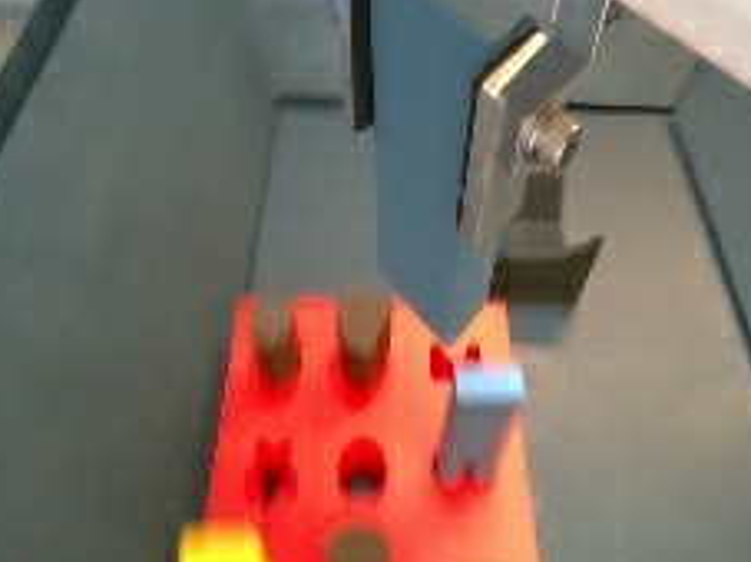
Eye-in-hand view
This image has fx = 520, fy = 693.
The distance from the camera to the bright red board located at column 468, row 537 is 35.9 cm.
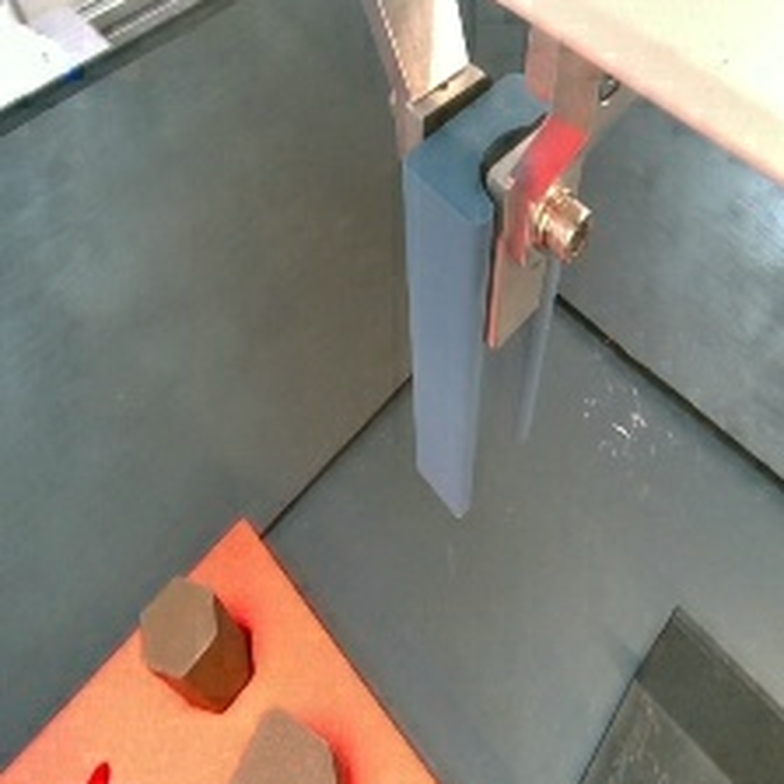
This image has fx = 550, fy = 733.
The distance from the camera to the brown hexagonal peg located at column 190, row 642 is 22.3 cm.
